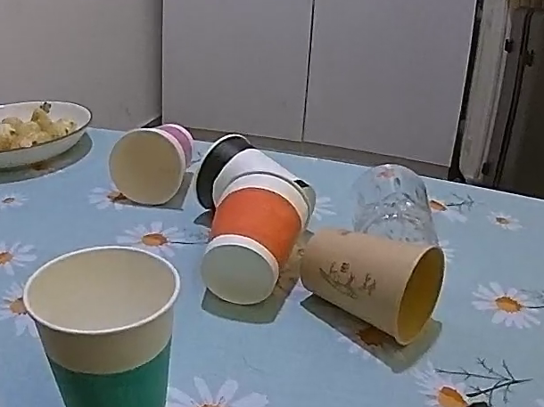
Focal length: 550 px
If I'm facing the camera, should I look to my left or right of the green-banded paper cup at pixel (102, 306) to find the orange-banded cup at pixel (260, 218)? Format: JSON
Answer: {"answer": "left"}
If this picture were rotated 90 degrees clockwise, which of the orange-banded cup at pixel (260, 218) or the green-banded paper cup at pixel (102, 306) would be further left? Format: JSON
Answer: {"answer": "the green-banded paper cup"}
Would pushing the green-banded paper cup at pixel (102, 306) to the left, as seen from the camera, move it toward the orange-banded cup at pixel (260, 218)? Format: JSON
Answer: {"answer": "no"}
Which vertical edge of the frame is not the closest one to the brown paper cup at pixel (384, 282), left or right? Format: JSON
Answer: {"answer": "left"}
